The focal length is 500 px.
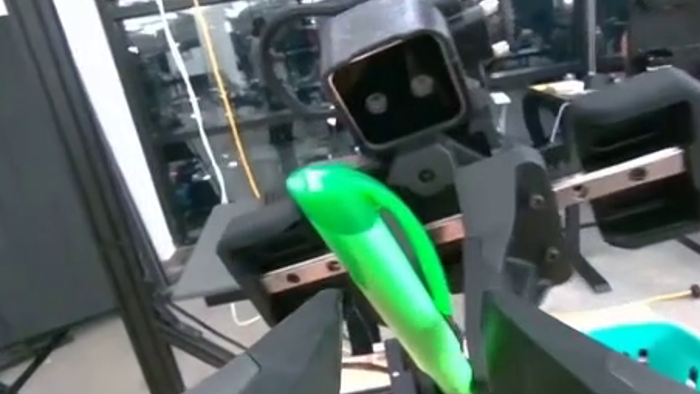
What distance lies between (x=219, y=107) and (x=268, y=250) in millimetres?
3590

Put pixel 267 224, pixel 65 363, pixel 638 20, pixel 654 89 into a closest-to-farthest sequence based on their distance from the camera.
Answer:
1. pixel 654 89
2. pixel 267 224
3. pixel 638 20
4. pixel 65 363

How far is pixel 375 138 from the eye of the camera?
19.9cm

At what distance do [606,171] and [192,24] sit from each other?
3732 mm

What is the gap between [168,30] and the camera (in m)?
3.516

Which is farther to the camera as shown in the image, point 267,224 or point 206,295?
point 206,295

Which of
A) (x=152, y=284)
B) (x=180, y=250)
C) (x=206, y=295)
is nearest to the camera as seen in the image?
(x=152, y=284)

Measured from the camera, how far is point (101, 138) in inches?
22.87

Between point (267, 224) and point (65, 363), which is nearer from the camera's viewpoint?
point (267, 224)

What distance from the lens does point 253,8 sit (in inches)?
138.69

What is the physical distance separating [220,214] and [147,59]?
2.426 metres

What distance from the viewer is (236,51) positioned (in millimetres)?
3577

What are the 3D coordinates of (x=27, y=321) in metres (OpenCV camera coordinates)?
(-1.730, 0.670, 2.704)

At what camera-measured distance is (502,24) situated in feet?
0.638

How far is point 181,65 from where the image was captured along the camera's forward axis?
357.1cm

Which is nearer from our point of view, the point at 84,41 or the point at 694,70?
the point at 694,70

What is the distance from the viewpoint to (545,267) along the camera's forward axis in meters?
0.175

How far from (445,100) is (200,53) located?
3.673m

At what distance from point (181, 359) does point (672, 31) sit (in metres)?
2.272

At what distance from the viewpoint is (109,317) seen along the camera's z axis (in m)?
2.989

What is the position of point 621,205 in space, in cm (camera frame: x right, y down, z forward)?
(10.3, 0.3, 18.5)

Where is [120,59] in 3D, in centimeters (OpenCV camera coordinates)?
(-154.2, -91.7, 346.5)
